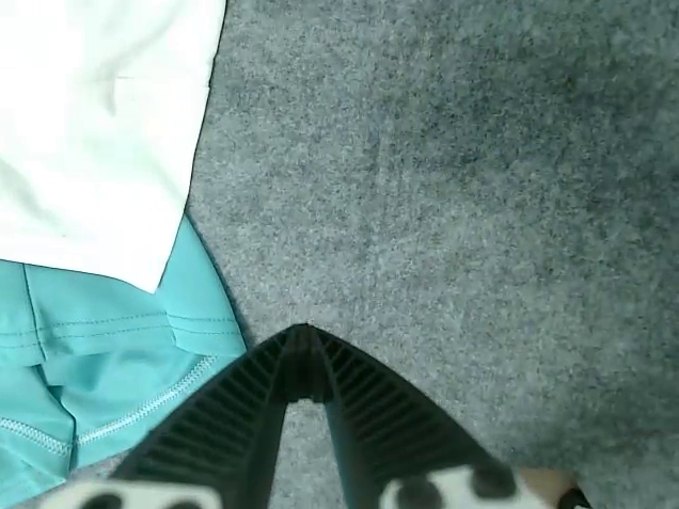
Q1. what depth is the white shirt at (94, 116) at
Tell me briefly.
A1. Roughly 214 millimeters from the viewpoint.

Q2. Give me the range from the camera to point (97, 464). Tell me briefly.
A2. That's 272 millimeters.

Q3. Estimate depth: the teal shirt at (104, 362). Tell me briefly.
A3. 251 millimeters.

Q4. 400 millimeters: is point (438, 287) farther than that from the camera? Write 1 for yes and 0 for no.
A4. 0

Q5. I'd like to know the distance between point (460, 155) and the white shirt at (94, 116). Tell me briefly.
A5. ~165 millimeters

Q6. Compute the norm of the vector from point (103, 105) to point (97, 464). Tell me briefly.
A6. About 197 millimeters.

Q7. Find out if point (350, 220) is farther than 500 millimeters from the camera
Write 1 for yes and 0 for no.
A7. 0

Q8. From this vantage point, how far off is point (574, 367)? Tell me briefly.
A8. Roughly 239 millimeters.

